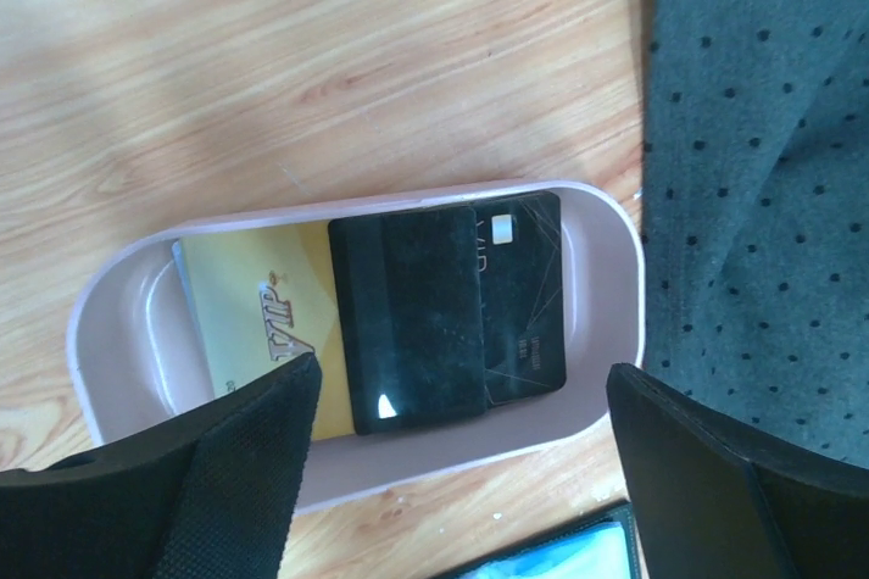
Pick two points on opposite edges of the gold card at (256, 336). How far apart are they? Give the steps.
Actual span ≈ 4.7 cm
Endpoints: (204, 344), (339, 326)
Apparent span = sqrt((339 - 204)^2 + (344 - 326)^2) = 136 px
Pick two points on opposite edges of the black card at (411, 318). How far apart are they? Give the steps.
Actual span ≈ 5.4 cm
Endpoints: (342, 327), (481, 310)
Apparent span = sqrt((481 - 342)^2 + (327 - 310)^2) = 140 px
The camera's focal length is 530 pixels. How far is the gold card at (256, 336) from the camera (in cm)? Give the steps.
Distance from the camera = focal length * actual span / apparent span = 530 * 4.7 / 136 = 18.3 cm
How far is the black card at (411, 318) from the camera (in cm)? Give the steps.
Distance from the camera = focal length * actual span / apparent span = 530 * 5.4 / 140 = 20.4 cm
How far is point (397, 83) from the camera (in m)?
0.20
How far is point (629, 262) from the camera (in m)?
0.20
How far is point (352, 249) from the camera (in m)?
0.19
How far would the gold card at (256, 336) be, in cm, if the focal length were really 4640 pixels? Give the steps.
Distance from the camera = focal length * actual span / apparent span = 4640 * 4.7 / 136 = 160.4 cm
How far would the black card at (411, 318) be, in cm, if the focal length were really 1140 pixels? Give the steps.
Distance from the camera = focal length * actual span / apparent span = 1140 * 5.4 / 140 = 44.0 cm
